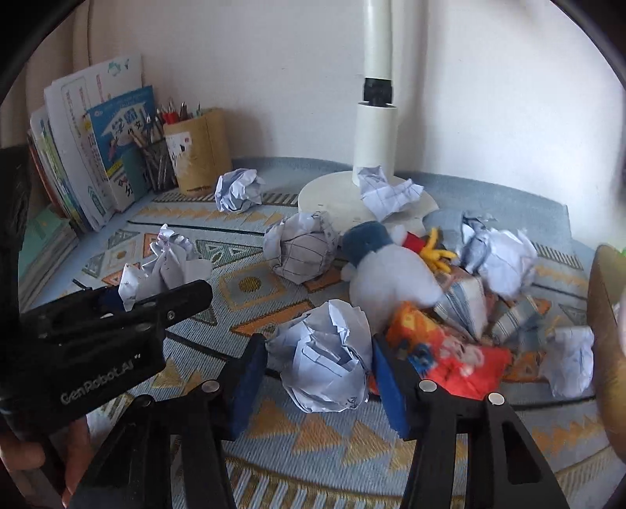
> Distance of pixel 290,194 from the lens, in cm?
Around 28.7 centimeters
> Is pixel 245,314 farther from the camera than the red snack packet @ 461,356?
Yes
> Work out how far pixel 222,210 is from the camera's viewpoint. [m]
Around 0.261 meters
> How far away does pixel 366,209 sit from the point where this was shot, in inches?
Around 9.0 inches
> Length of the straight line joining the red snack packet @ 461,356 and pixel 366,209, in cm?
Around 16.6 centimeters
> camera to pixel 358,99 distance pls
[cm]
Around 24.6 centimeters
